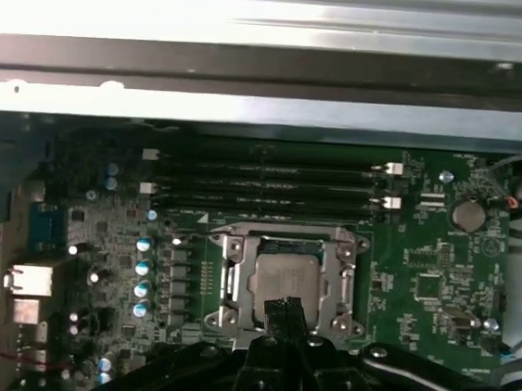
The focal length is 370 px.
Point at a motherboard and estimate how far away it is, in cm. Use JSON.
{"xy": [187, 231], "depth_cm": 23.6}
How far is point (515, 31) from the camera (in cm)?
25.6
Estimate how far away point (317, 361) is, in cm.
10.0
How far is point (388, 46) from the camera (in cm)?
25.8
